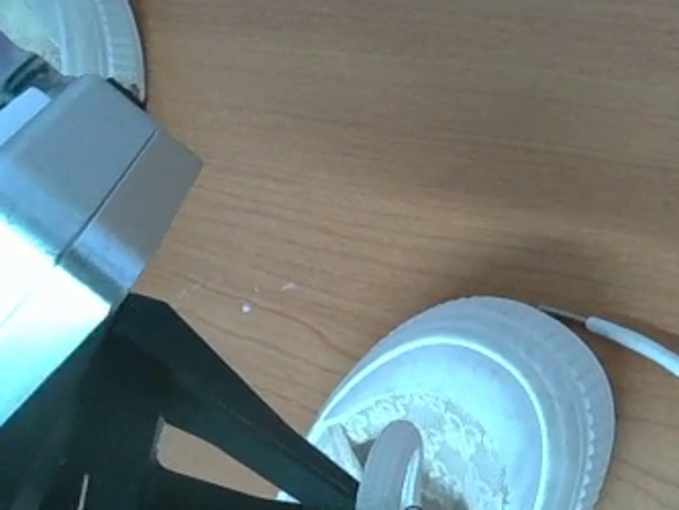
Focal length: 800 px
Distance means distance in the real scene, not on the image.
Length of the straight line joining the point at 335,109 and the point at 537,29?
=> 9.0 cm
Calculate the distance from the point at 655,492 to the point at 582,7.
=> 17.2 cm
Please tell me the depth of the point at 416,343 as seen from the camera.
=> 26.0 cm
